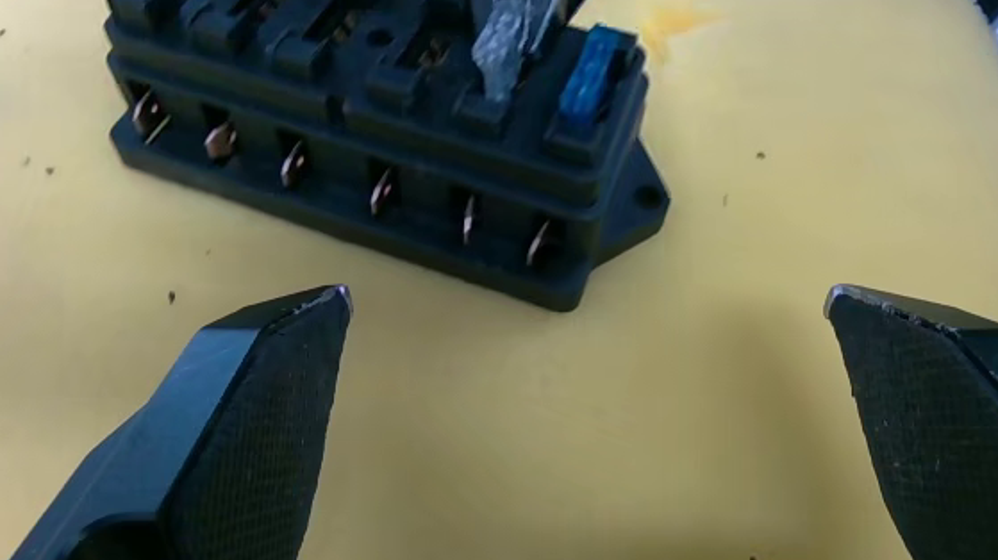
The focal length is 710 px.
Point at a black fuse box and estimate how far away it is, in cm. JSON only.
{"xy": [300, 84], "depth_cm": 11.7}
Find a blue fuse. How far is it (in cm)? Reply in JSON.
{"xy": [582, 98], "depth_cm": 10.8}
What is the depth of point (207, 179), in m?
0.134
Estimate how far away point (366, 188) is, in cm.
12.8
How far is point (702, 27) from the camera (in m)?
0.177
